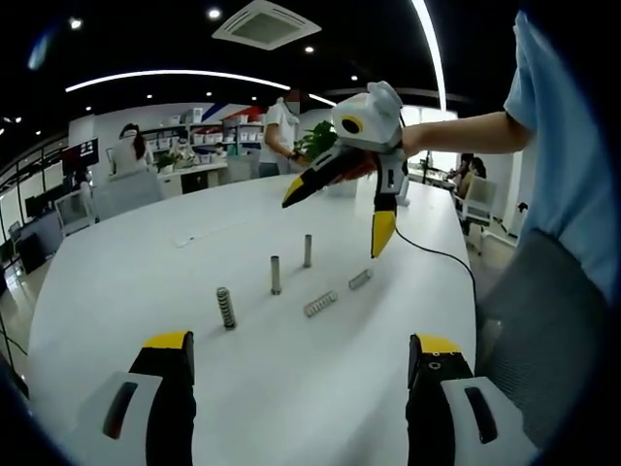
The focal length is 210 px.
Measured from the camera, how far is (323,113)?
533.9cm

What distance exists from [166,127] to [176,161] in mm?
2364

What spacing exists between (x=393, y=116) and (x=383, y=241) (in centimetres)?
14.3

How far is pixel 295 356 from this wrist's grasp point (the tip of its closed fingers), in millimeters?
102

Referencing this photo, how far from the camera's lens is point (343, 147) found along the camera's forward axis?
10.08 inches

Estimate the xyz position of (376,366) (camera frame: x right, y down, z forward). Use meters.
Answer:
(0.076, 0.133, 0.178)

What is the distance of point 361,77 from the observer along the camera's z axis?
3612 mm

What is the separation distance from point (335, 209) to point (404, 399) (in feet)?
2.017

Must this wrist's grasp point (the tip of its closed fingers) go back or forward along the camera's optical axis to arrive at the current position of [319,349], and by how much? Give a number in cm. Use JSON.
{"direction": "forward", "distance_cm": 8.8}

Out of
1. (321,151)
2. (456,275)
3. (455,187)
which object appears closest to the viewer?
(456,275)

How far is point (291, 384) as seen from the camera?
16.1 cm

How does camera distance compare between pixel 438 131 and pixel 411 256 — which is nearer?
pixel 438 131

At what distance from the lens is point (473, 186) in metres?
1.666

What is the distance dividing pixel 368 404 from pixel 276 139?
1539 mm

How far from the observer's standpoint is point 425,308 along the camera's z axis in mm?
254

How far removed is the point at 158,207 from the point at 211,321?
30.13 inches

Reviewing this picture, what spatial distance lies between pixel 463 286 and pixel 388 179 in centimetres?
26.8

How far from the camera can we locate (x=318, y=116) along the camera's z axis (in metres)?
5.450

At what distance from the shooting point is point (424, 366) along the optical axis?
6.6cm

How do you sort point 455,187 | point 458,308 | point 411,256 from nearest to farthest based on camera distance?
1. point 458,308
2. point 411,256
3. point 455,187

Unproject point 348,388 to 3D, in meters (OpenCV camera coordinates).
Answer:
(0.042, 0.142, 0.156)

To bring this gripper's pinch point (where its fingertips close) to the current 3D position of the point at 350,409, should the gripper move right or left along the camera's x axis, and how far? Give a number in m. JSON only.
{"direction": "right", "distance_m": 0.037}

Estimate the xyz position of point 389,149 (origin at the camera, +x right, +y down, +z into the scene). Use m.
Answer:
(0.099, -0.107, 0.210)

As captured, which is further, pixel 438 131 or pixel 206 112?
pixel 206 112

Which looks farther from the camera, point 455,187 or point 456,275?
point 455,187

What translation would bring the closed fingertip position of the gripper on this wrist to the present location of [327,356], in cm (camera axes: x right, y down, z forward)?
(2.0, 6.5, 7.8)

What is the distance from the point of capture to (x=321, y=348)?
20.4cm
